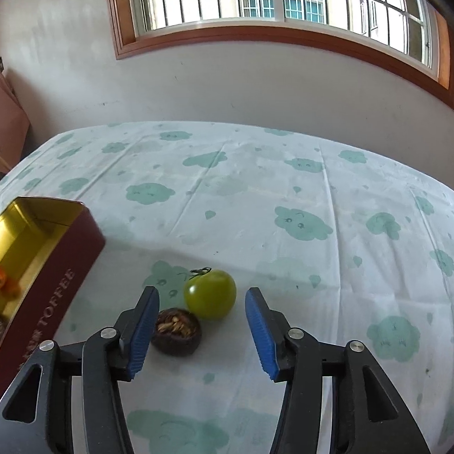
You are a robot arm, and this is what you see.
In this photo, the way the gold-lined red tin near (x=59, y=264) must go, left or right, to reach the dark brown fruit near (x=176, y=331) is right.
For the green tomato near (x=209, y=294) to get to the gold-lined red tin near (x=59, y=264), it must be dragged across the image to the left.
